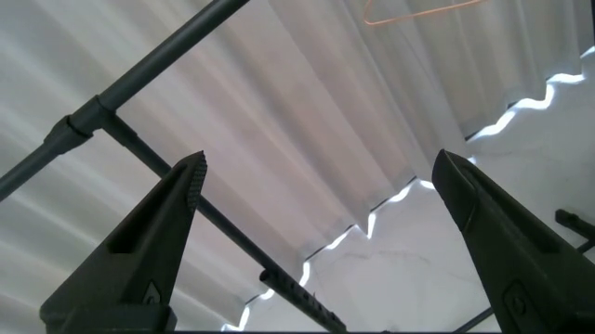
viewer distance to pixel (418,183) ... 146.5 cm
pixel (185,97) distance from viewpoint ... 102.4 cm
3D distance between pixel (342,82) and pixel (364,59) ... 11.4 cm
camera-to-pixel (364,59) distance ... 113.2 cm
pixel (207,83) camera range ... 102.3 cm
